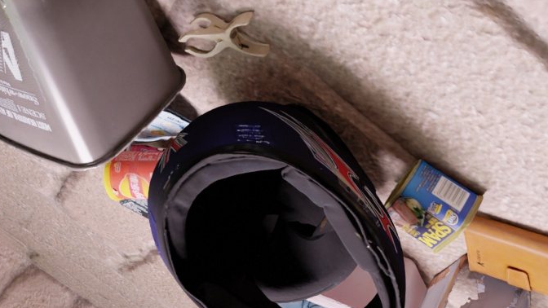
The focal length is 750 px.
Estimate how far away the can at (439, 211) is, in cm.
84.9
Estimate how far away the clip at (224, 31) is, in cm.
79.9
